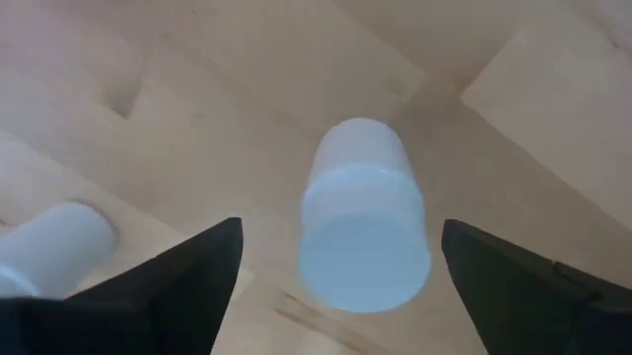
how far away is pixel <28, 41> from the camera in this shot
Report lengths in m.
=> 0.14 metres
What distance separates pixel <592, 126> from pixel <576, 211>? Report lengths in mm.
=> 40 millimetres
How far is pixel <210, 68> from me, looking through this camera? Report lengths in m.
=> 0.13 metres
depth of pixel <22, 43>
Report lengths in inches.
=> 5 inches
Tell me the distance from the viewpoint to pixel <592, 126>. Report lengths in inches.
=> 5 inches
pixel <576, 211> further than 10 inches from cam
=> No
